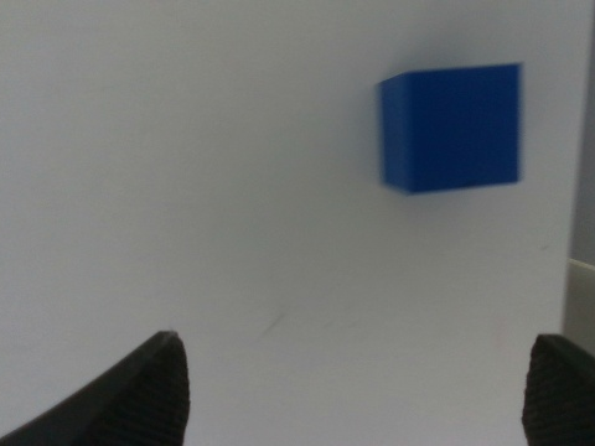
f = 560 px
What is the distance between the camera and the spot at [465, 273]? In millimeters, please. approx. 297 mm
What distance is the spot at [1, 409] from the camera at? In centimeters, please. approx. 28.0 cm
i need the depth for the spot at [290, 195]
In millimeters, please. approx. 278 mm
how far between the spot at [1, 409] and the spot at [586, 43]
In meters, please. approx. 0.342 m
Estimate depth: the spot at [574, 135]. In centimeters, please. approx. 29.1 cm
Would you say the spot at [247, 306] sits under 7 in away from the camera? no
